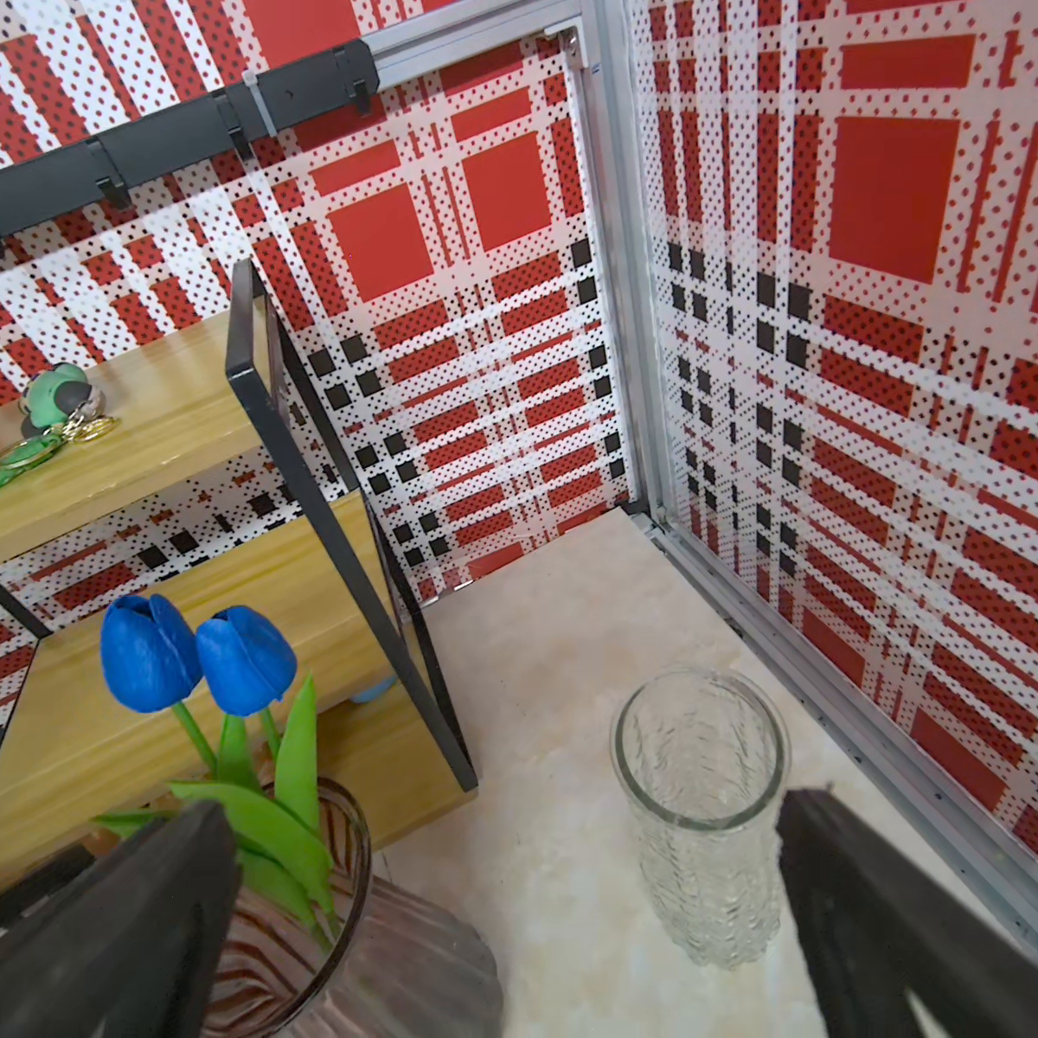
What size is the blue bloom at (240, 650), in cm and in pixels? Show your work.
Actual span: about 4.0 cm
Edge pixels: (220, 612), (269, 703)
Apparent span = sqrt((269 - 220)^2 + (703 - 612)^2) = 103 px
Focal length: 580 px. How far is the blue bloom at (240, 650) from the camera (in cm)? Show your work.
Distance from the camera = focal length * actual span / apparent span = 580 * 4.0 / 103 = 22.5 cm
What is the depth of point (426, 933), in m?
0.319
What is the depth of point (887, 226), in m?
0.311
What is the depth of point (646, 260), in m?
0.537
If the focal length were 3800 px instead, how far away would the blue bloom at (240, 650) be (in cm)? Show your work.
Distance from the camera = focal length * actual span / apparent span = 3800 * 4.0 / 103 = 147.6 cm
